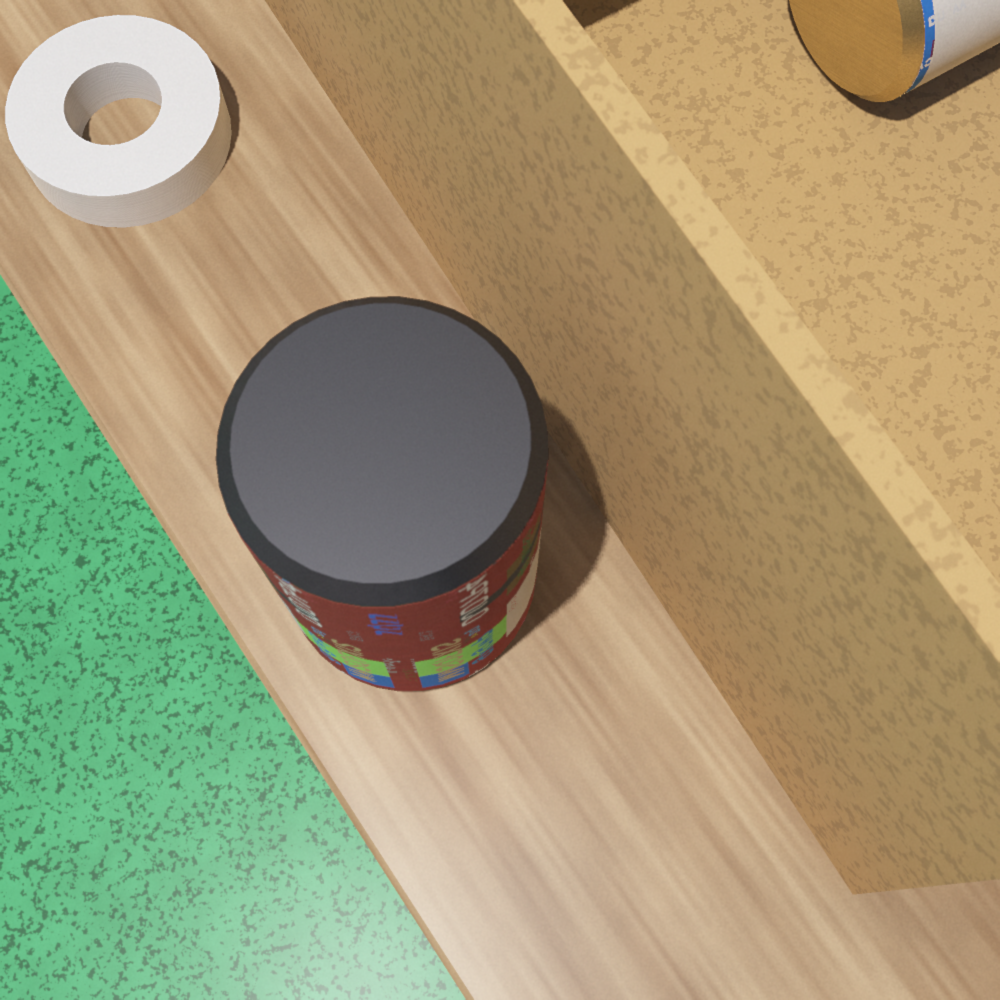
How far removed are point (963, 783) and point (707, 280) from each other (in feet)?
0.35

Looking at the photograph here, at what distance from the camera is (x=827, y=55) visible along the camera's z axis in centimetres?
42.6

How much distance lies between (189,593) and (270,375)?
0.92 meters

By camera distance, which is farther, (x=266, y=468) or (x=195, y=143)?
(x=195, y=143)

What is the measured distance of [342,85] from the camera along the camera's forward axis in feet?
1.35

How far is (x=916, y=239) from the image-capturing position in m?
0.42

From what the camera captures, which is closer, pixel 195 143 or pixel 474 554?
pixel 474 554

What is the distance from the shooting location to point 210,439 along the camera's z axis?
15.66 inches

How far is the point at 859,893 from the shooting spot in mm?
347

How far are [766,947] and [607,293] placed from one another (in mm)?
188

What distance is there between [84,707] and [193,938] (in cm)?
22.5

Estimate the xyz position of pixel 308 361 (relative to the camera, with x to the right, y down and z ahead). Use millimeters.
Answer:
(-43, -31, 286)

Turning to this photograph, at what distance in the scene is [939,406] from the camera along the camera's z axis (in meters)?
0.40

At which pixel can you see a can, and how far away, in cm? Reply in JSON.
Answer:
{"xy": [390, 486], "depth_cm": 27.6}

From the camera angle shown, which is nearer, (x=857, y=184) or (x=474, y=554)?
(x=474, y=554)

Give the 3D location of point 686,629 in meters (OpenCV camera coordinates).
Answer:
(0.054, 0.038, 0.370)

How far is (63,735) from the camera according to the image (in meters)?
1.13

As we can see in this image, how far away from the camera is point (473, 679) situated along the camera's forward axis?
0.37m
